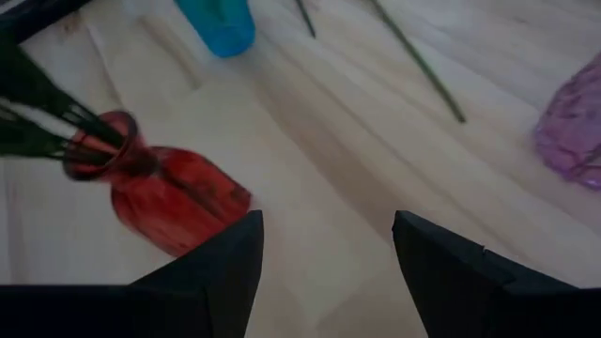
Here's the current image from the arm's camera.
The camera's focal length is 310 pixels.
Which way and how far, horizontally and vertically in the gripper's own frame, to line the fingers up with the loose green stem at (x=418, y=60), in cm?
right: 8.5 cm / up: 5.2 cm
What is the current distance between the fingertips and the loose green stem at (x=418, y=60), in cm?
20.3 cm
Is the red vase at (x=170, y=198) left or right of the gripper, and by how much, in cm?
left: 8.0 cm
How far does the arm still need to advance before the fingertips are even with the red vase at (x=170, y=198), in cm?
4.7 cm
